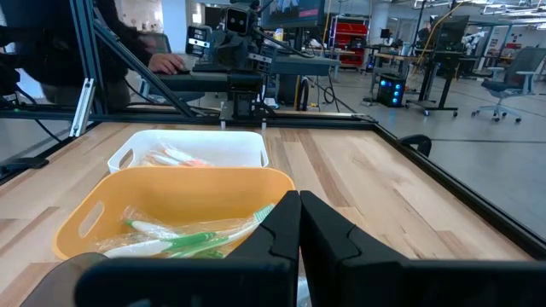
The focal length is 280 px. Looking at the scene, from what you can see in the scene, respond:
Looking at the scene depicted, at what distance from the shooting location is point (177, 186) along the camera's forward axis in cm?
32.8

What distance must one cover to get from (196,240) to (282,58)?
979 millimetres

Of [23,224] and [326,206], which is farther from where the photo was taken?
[23,224]

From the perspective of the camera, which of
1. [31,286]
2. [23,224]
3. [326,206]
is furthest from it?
[23,224]

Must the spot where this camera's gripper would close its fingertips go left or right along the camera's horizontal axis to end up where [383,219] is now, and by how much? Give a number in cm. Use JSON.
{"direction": "right", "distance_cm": 14.8}

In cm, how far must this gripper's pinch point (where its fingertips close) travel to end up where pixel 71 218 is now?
23.3

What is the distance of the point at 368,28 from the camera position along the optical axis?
4680 millimetres

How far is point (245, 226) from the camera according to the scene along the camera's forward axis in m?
0.317

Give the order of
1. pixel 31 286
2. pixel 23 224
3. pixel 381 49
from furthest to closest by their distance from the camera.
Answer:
pixel 381 49, pixel 23 224, pixel 31 286

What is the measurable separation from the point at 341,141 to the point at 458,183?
27.2cm

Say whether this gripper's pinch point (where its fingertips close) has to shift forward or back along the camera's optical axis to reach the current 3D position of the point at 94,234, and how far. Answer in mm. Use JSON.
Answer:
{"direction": "forward", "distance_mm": 153}

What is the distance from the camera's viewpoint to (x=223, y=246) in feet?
0.974

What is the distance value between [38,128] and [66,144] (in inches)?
5.85

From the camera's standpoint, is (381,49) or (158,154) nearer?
(158,154)

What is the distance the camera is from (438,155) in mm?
2999

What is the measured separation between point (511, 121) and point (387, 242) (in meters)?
5.612

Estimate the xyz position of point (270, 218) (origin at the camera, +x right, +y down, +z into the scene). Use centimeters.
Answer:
(-0.1, 1.8, 7.8)

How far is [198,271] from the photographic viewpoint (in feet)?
0.114

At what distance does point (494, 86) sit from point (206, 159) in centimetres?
551.4

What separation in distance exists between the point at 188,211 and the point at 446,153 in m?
3.366

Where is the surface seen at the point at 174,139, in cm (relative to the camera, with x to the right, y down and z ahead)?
(-15.8, -2.6, 44.0)

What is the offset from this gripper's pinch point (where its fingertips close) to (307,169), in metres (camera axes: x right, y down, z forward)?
(0.055, 0.008, 0.426)

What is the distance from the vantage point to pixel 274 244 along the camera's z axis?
6.3 cm

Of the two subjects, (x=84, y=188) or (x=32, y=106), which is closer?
(x=84, y=188)

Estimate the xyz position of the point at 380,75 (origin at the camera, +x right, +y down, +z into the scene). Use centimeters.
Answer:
(185.1, -138.2, 475.5)

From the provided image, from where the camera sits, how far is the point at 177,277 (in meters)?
0.035

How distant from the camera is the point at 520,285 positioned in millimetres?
35
